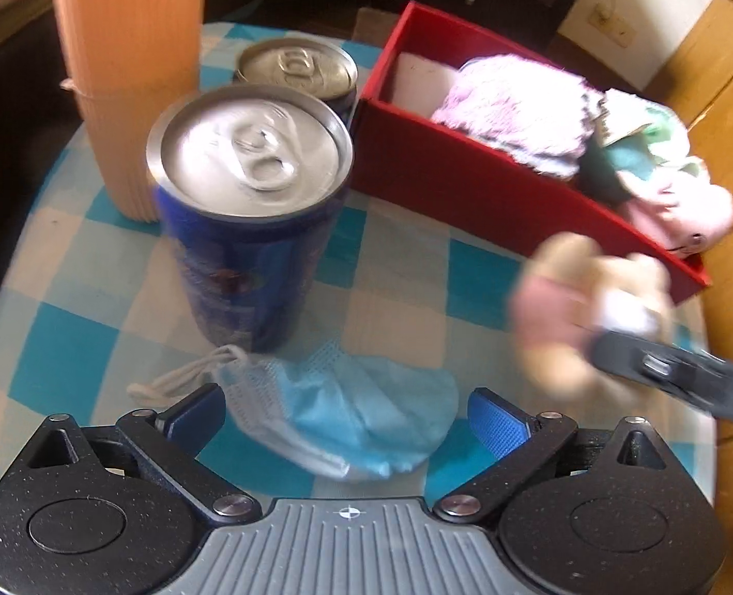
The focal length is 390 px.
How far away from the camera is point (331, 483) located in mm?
164

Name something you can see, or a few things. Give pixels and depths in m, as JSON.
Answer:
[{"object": "blue can", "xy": [246, 222], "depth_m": 0.087}, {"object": "crumpled blue face mask", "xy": [350, 418], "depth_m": 0.163}, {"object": "dark can", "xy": [298, 67], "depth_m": 0.144}, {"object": "red box", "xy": [479, 175], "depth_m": 0.203}, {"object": "orange ribbed cup", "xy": [133, 73], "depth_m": 0.106}, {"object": "pink fluffy cloth", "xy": [515, 104], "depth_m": 0.208}]

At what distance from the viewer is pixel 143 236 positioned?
0.186 metres

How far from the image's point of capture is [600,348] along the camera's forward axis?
134 mm

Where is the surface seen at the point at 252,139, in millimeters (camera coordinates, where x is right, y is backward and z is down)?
(-30, -93, -42)

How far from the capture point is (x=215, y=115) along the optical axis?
0.094m

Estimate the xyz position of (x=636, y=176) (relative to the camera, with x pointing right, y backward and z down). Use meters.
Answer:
(0.183, -0.206, -0.082)

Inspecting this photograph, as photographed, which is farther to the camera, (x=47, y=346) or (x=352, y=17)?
(x=352, y=17)

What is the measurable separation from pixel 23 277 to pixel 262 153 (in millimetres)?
181

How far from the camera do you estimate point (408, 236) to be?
0.766 feet

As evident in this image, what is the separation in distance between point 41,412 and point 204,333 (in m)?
0.098

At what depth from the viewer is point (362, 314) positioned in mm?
204

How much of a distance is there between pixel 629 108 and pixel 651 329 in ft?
0.525

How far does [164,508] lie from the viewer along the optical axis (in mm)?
53

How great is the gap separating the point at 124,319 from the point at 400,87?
8.65 inches

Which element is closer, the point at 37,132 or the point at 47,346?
the point at 47,346

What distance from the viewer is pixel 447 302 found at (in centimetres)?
22.2

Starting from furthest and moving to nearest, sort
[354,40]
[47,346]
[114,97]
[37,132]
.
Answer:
[354,40], [37,132], [47,346], [114,97]
